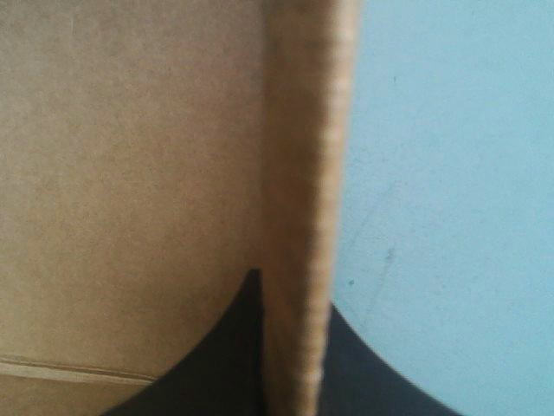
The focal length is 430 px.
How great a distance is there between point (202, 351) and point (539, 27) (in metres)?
0.403

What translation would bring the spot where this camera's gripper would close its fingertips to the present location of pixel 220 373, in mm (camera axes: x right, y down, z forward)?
(-10, -2, -52)

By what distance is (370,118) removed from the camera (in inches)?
13.97

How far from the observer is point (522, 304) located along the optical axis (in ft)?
1.105

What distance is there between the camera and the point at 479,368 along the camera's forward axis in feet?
1.084

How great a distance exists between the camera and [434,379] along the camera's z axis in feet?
1.081

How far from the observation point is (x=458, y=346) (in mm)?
333

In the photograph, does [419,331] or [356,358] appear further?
[419,331]

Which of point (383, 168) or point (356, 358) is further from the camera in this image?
point (383, 168)

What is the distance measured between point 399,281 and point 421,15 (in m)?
0.222

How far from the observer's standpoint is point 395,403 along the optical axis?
6.2cm

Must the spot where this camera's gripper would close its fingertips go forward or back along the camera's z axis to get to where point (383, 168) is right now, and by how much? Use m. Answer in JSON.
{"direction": "forward", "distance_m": 0.228}

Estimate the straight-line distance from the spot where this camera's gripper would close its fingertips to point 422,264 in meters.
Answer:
0.250

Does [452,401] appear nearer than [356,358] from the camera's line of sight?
No

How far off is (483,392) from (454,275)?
0.291 feet

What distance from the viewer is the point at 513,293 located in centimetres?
33.8

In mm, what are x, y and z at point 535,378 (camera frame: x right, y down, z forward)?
(198, 145, 329)

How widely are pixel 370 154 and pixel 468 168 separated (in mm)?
80

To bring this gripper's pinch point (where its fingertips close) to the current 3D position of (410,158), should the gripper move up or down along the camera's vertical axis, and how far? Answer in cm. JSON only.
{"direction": "up", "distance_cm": 5.7}

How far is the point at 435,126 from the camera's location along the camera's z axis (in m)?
0.354

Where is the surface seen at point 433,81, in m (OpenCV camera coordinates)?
(0.131, -0.089, 0.358)

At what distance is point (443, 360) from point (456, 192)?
131 mm

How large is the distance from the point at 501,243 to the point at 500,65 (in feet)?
0.484

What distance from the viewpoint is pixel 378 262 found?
34.2cm

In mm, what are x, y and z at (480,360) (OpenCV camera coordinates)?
(157, 132, 331)
